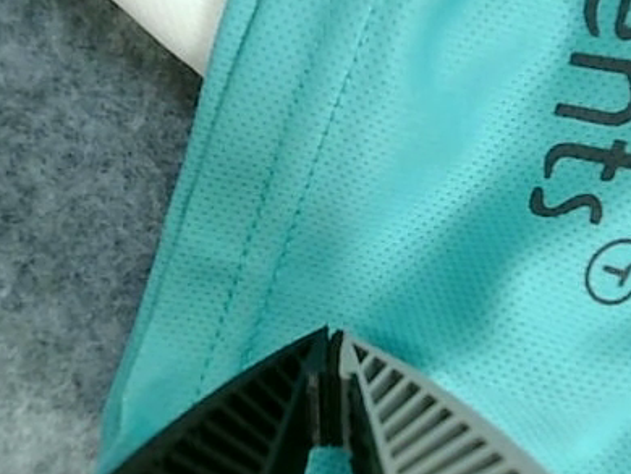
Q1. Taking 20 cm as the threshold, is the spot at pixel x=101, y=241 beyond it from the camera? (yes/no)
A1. No.

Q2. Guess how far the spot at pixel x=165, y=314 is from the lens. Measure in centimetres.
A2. Around 12.6 cm.

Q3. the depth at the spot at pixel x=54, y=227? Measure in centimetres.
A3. Around 13.4 cm.

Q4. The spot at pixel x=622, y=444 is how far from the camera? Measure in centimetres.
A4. Around 13.3 cm.

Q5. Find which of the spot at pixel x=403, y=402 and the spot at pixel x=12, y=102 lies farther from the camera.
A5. The spot at pixel x=12, y=102.

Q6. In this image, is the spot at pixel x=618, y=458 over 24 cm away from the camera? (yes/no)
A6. No.

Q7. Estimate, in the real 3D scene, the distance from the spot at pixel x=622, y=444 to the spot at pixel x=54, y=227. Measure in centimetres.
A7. Around 11.0 cm.

